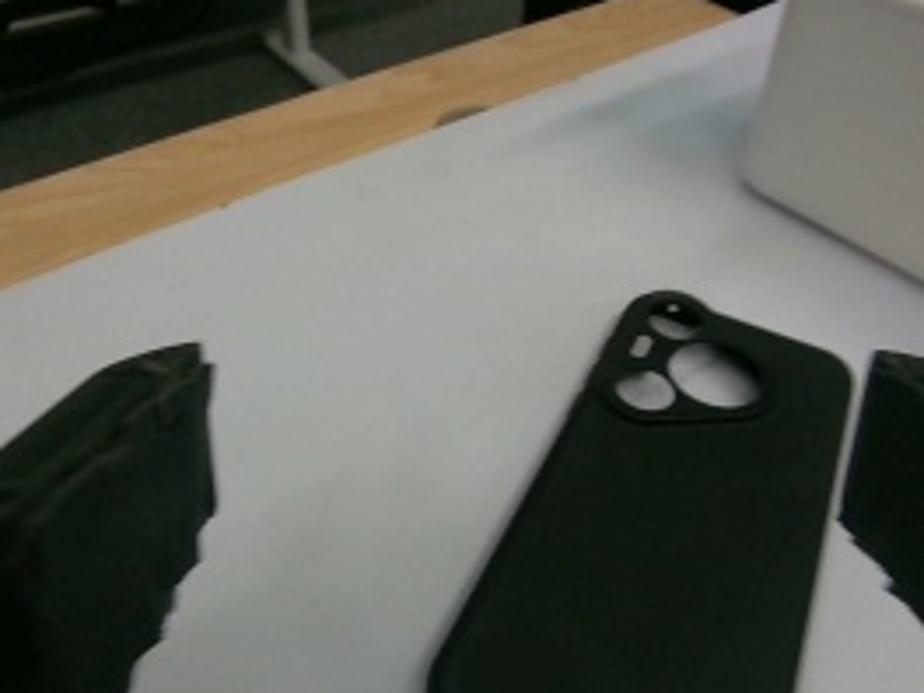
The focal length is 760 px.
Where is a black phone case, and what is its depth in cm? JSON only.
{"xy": [614, 666], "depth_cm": 17.4}
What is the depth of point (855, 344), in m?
0.267
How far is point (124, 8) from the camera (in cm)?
188.5
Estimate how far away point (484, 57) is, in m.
0.454
